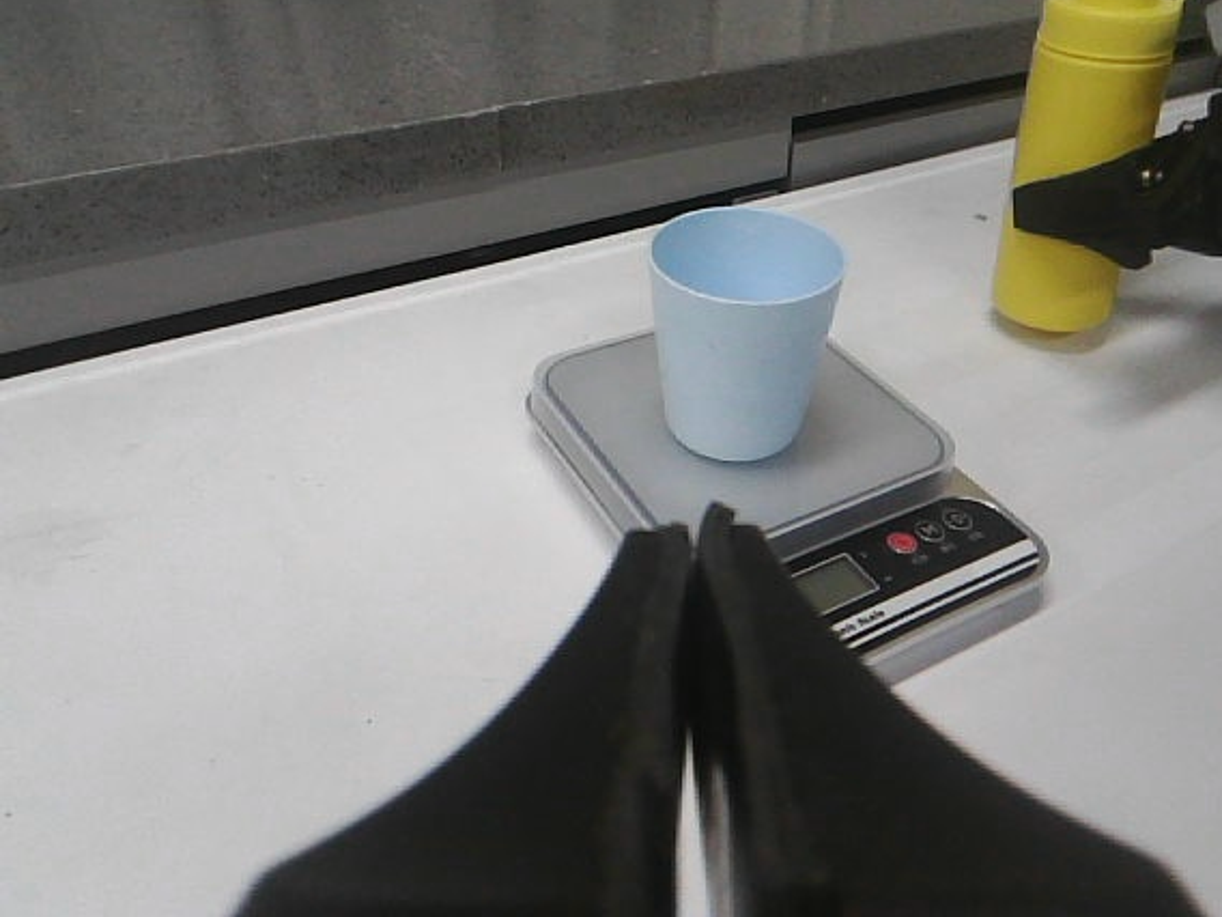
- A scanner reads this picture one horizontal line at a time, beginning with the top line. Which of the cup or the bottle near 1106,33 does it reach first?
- The bottle.
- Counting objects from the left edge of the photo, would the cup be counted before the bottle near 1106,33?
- Yes.
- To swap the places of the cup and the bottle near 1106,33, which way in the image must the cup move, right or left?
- Right.
